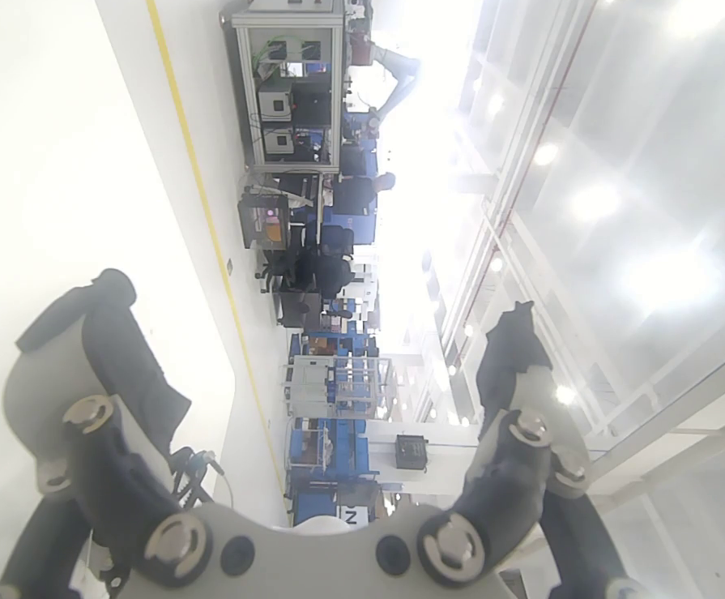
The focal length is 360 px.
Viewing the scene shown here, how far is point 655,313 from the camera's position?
3958 millimetres

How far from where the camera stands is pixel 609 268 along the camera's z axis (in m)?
4.547

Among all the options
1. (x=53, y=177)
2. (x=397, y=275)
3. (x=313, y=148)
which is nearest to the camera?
(x=53, y=177)

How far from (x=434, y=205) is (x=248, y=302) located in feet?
14.410

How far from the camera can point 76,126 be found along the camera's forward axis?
1.070 ft

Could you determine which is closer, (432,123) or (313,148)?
(313,148)

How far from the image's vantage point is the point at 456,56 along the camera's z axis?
6.781 meters

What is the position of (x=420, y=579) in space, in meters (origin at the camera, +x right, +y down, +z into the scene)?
(0.010, 0.050, 0.066)

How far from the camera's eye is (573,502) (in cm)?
9.2

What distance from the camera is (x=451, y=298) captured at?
7519 millimetres

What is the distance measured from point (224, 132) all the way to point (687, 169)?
4.111 meters

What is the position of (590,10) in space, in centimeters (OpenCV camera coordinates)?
(281.8, -364.9, 489.8)

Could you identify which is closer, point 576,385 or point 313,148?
point 313,148

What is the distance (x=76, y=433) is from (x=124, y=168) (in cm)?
44.6

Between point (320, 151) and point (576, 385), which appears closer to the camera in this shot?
point (320, 151)

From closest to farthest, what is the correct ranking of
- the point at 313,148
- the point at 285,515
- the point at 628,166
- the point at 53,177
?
the point at 53,177 → the point at 313,148 → the point at 628,166 → the point at 285,515

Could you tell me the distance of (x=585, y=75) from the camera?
5045 millimetres

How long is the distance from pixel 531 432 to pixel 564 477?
0.013m

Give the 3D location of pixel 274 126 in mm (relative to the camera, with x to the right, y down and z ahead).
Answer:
(-775, -1468, 2996)

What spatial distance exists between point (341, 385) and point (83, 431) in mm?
6319

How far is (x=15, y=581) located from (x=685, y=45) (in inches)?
207.57

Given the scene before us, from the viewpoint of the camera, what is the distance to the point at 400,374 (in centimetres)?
726.5

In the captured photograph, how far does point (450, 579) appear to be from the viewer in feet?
0.214
